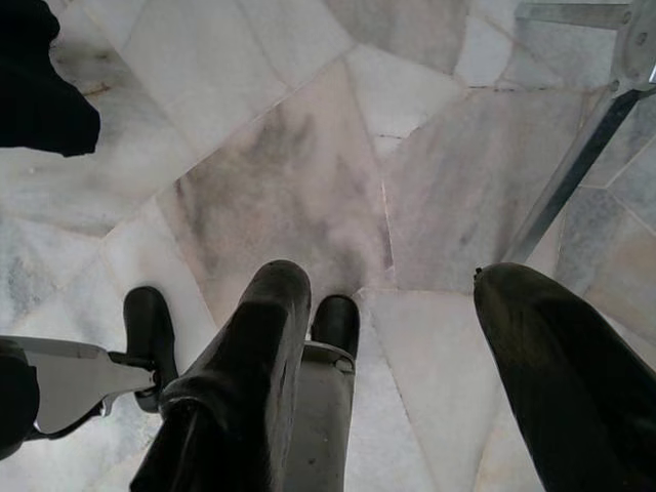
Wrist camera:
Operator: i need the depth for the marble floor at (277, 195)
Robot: 65.1 cm
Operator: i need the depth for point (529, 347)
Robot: 7.5 cm
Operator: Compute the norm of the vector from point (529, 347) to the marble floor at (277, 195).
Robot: 59.6 cm
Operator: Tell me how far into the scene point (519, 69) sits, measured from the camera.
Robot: 62.9 cm
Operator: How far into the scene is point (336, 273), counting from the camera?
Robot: 64.3 cm
